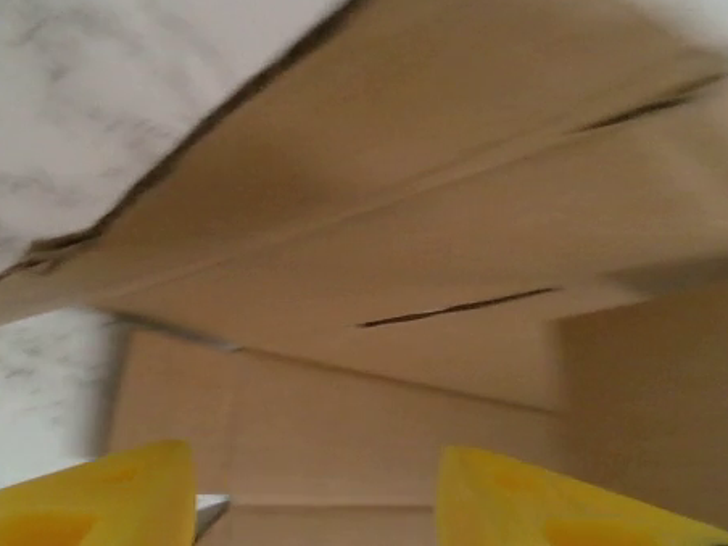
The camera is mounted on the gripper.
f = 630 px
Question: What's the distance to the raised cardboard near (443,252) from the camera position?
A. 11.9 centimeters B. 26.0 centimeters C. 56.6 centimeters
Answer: A

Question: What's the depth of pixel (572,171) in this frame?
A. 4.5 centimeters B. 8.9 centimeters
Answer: B

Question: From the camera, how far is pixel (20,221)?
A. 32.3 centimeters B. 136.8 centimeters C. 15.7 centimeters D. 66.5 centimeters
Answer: C

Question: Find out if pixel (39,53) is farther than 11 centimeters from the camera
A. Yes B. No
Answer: A

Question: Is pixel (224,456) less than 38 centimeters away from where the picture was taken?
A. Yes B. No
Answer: A

